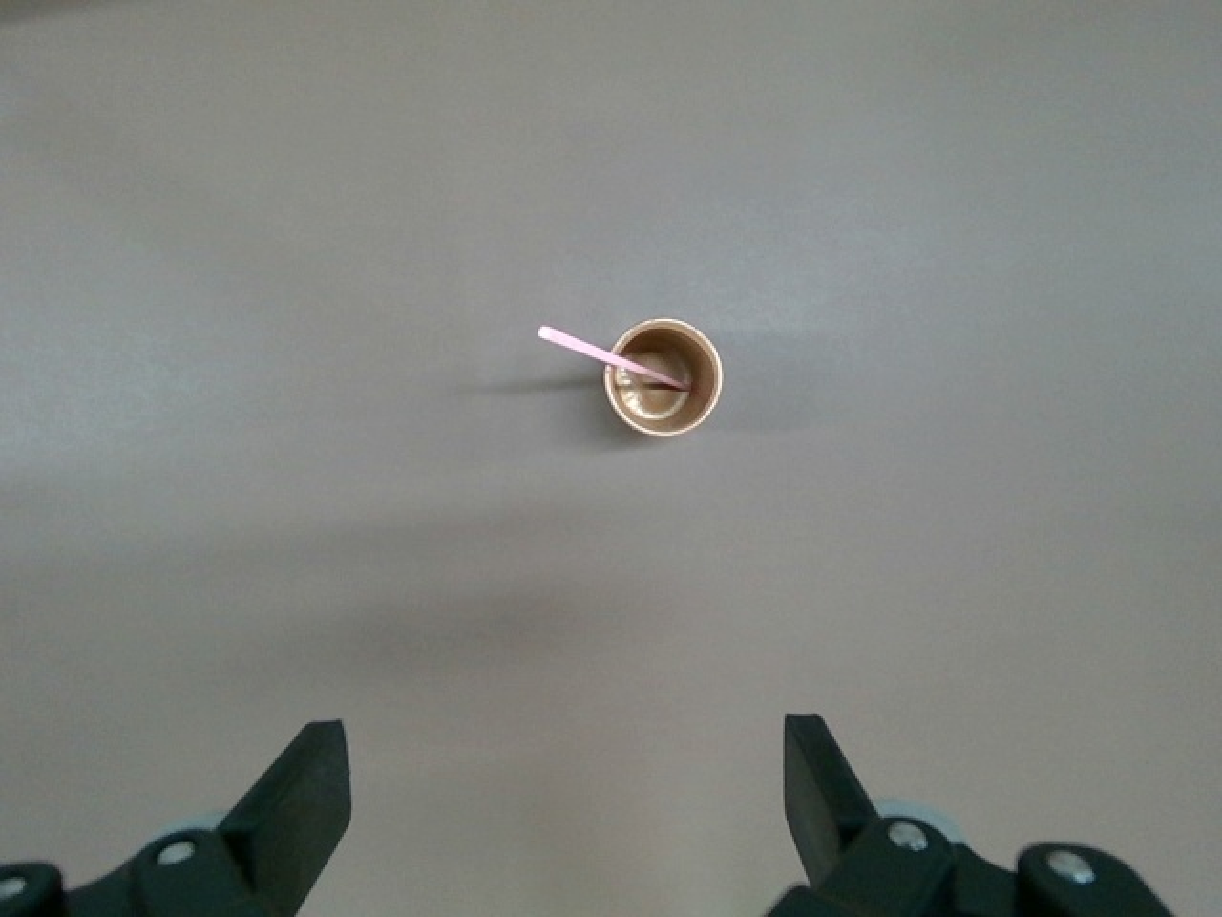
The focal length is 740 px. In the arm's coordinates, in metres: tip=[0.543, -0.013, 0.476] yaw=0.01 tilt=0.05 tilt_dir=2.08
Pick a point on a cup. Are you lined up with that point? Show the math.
Cup: pixel (663, 344)
Spot straight below the gripper: (611, 488)
Gap right in the picture ≈ 0.044 m
Gap up in the picture ≈ 0.118 m
Picture right, in the arm's axes = (cos(yaw), sin(yaw)) = (cos(0.01), sin(0.01)) = (1.000, 0.010)
Picture up, in the arm's axes = (-sin(yaw), cos(yaw)) = (-0.010, 1.000)
Move = gap right · picture right + gap up · picture up = 0.044 · (1.000, 0.010) + 0.118 · (-0.010, 1.000) = (0.043, 0.118) m
New position = tip + move = (0.543, -0.013) + (0.043, 0.118) = (0.586, 0.105) m
Distance to move = √(0.043² + 0.118²) = 0.126 m
Lined up (within 0.02 m)? 0.126 ≥ 0.02, so no
